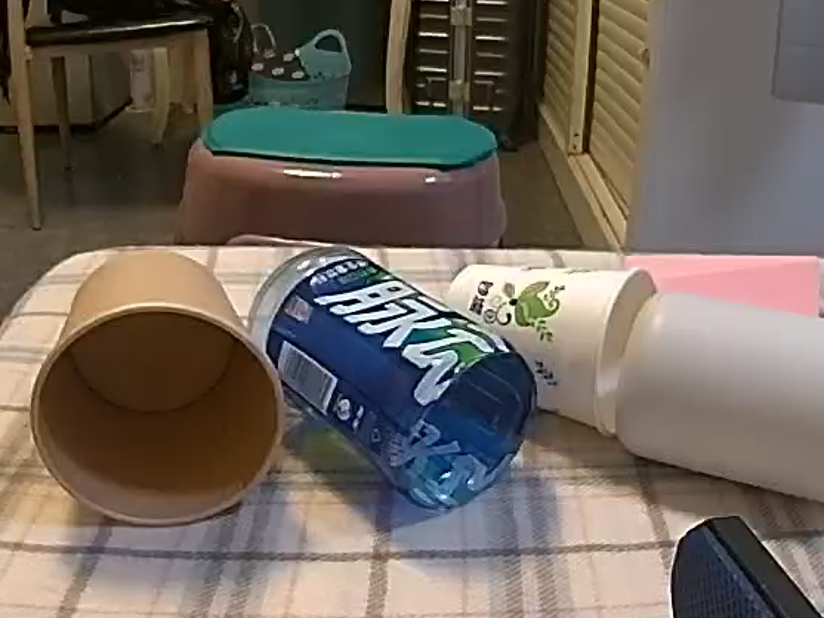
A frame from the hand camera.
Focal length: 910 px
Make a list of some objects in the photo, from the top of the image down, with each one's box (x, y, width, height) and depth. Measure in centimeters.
plastic stool: [176, 106, 330, 142]; 87.3 cm
blue plastic bottle: [250, 248, 286, 262]; 30.0 cm
brown paper cup: [30, 248, 254, 277]; 38.4 cm
pink paper: [627, 254, 193, 62]; 36.7 cm
white paper cup: [445, 266, 210, 167]; 35.0 cm

